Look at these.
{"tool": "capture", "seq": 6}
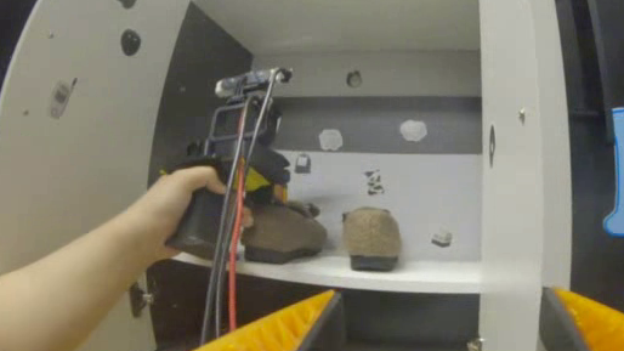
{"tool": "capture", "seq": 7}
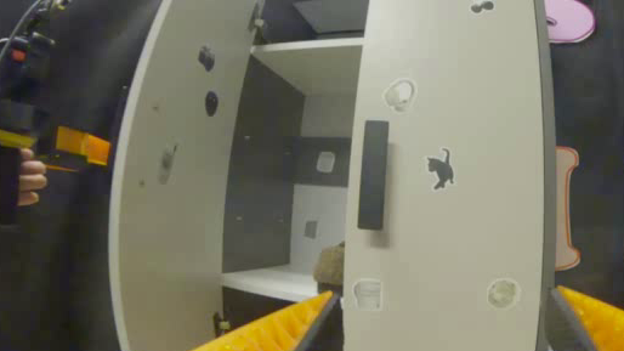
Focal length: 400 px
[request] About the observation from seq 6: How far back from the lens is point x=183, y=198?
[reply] 14.4 in
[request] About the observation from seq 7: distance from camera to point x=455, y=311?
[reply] 16.9 in
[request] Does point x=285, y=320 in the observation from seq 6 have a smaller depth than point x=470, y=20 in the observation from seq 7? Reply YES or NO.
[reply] YES
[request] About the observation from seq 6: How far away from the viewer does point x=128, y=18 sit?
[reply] 18.1 in
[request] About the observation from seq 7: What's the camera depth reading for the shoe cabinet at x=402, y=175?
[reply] 18.4 in
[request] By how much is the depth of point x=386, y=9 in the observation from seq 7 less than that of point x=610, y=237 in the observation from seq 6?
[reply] 5.0 in
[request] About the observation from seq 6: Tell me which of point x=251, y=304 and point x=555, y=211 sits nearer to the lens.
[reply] point x=555, y=211
